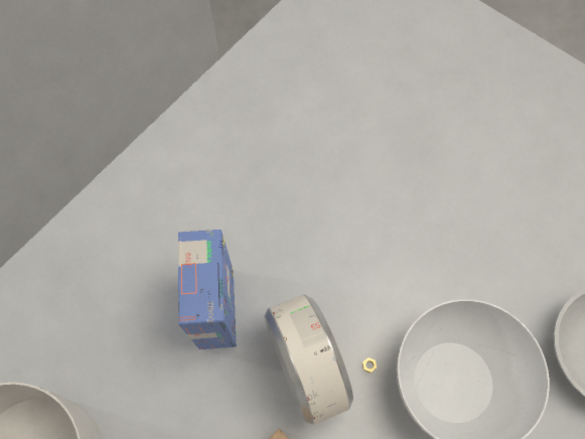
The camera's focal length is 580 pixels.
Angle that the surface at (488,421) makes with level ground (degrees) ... 56°
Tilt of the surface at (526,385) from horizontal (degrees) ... 69°
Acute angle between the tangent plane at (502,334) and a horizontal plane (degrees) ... 69°
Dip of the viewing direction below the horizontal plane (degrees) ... 67°
